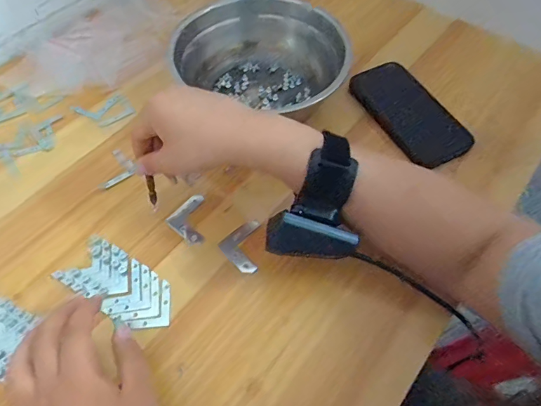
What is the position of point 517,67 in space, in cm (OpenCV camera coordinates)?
(27.3, -14.9, 44.6)

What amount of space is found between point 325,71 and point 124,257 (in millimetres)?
304

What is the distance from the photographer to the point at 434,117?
1.494 feet

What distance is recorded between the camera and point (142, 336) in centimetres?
32.9

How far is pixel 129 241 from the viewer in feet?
1.26

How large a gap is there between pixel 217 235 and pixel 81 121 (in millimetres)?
215

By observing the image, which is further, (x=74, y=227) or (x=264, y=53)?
(x=264, y=53)

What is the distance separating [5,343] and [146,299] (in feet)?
0.39

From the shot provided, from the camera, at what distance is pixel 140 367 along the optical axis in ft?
0.89

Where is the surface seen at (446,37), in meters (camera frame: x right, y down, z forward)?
(0.219, -0.205, 0.499)

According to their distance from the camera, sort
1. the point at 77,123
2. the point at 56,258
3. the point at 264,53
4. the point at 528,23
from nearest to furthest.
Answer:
the point at 528,23 → the point at 56,258 → the point at 77,123 → the point at 264,53

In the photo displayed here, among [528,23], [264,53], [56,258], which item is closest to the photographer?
[528,23]

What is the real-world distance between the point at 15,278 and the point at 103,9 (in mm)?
389

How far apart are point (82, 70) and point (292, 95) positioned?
26.4 centimetres

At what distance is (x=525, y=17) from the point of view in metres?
0.33

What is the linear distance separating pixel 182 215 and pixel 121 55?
251 mm

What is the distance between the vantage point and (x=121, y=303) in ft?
1.13

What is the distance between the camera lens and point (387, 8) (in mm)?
531

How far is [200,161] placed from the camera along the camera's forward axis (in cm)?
30.7

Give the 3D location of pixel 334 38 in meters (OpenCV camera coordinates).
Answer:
(0.071, -0.183, 0.447)

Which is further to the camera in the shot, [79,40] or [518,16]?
[79,40]

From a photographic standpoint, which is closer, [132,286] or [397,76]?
[132,286]

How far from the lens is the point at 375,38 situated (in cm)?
58.9
